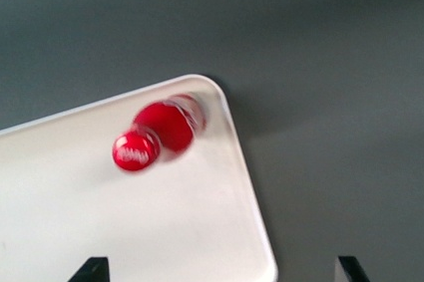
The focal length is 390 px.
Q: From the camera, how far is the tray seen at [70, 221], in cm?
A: 44.3
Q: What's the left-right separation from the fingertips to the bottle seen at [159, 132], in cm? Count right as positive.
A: -5.0
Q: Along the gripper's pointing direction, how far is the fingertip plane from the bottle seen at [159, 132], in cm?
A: 12.1
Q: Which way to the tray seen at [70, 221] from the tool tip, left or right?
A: left
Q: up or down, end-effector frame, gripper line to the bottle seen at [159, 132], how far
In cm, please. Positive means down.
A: -3.7
